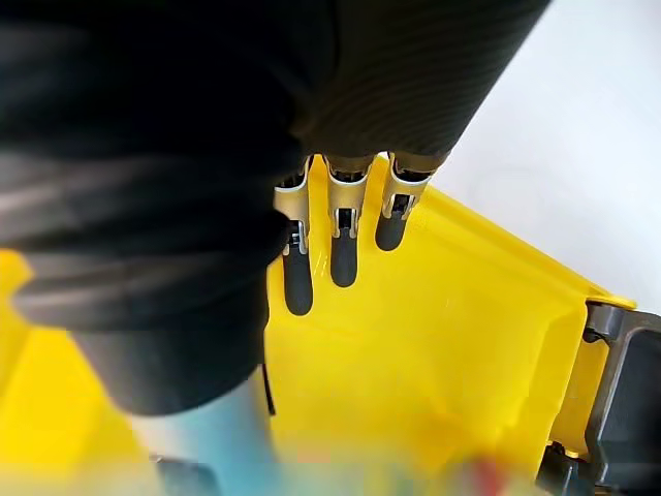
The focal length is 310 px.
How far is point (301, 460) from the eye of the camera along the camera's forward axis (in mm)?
192

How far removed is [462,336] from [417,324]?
43mm

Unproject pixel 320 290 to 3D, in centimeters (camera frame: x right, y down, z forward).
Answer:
(0.0, 1.8, 17.9)

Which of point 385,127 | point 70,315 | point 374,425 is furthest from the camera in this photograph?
point 374,425

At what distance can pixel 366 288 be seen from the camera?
194 mm

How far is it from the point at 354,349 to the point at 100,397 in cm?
13.5

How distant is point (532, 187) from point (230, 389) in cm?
29.0

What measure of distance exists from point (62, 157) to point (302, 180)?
0.278 feet

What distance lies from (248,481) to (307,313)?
10.7 centimetres

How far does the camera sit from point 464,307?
0.749 feet

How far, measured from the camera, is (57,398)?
0.144m

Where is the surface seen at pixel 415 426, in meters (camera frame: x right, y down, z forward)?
(0.066, 0.116, 0.218)

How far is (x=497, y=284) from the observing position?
9.39 inches

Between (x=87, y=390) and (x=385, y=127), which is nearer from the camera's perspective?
(x=385, y=127)

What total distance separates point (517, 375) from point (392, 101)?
271mm

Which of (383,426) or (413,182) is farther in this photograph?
(383,426)

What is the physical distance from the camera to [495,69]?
0.061 meters

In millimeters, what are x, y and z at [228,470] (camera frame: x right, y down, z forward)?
(-20, 46, 68)

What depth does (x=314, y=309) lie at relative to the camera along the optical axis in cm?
17.8

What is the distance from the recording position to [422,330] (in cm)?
21.6

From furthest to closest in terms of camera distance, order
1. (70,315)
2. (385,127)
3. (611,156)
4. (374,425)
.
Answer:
1. (611,156)
2. (374,425)
3. (385,127)
4. (70,315)

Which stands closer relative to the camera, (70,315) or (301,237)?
(70,315)

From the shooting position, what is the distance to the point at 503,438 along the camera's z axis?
250 millimetres
